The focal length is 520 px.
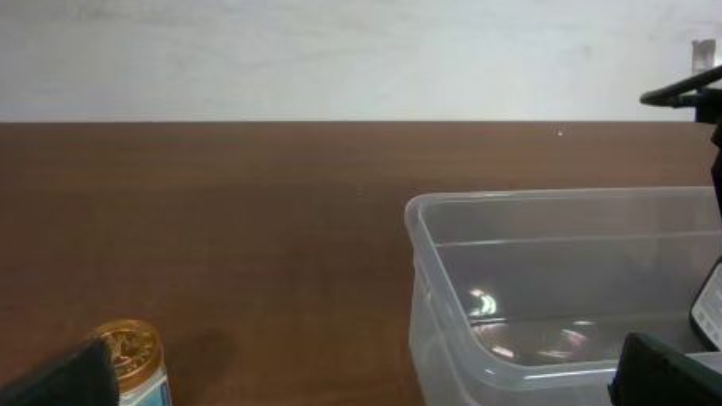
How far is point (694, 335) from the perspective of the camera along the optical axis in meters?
0.352

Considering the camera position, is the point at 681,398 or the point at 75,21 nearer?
the point at 681,398

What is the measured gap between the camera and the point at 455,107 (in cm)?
64.9

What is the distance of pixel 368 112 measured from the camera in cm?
63.3

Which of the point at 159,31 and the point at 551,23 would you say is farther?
the point at 551,23

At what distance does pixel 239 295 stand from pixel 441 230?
0.153 metres

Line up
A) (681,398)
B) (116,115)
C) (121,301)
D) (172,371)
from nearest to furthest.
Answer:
(681,398), (172,371), (121,301), (116,115)

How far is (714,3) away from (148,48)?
0.697 m

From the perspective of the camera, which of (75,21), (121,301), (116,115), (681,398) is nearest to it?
(681,398)

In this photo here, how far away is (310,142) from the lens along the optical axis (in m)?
0.576

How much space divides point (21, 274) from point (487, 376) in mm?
332

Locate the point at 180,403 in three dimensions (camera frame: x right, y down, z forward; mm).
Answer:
(-98, 109, 287)

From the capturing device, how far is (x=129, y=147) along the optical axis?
21.22 inches

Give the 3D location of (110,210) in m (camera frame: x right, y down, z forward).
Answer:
(-0.211, 0.006, 0.439)

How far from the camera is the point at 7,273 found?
0.367m

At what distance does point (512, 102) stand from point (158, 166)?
43.4cm

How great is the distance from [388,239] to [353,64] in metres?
0.258

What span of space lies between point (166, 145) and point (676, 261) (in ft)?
1.557

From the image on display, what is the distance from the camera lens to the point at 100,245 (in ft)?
1.308

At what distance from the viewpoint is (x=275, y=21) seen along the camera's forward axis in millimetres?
560

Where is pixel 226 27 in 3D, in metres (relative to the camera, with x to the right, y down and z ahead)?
(-0.146, -0.190, 0.556)

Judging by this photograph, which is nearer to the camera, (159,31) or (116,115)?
(159,31)

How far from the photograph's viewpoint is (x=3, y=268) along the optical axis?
0.369 m
